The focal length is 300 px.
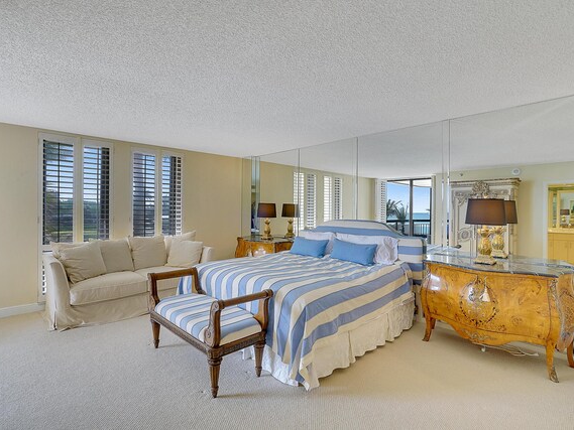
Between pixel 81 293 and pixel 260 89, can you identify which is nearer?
pixel 260 89

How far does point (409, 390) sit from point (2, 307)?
15.4ft

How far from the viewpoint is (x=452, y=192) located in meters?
3.66

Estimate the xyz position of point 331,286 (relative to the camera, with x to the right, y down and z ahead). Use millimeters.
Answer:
(379, 614, 2560)

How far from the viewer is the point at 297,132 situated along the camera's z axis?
163 inches

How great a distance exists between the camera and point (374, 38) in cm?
187

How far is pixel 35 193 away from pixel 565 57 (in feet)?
18.4

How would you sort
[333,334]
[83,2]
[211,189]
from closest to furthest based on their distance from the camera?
[83,2], [333,334], [211,189]

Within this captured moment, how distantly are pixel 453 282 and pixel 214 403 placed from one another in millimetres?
2346

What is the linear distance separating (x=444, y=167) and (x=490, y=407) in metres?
2.62

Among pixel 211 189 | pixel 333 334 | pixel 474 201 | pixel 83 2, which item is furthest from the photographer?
pixel 211 189

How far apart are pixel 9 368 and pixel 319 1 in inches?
141

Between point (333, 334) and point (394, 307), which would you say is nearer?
point (333, 334)

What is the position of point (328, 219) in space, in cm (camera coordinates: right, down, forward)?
(66, 6, 478)

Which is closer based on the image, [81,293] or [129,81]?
[129,81]

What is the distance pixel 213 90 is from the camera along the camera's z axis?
2.69m

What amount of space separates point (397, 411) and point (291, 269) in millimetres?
1518

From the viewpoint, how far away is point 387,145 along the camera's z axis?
13.6ft

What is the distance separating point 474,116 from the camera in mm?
3292

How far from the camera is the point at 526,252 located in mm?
3226

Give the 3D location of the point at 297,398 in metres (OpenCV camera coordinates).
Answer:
(0.07, 1.30, 2.12)

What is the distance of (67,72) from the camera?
2.33m

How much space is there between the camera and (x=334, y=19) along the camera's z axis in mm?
1691
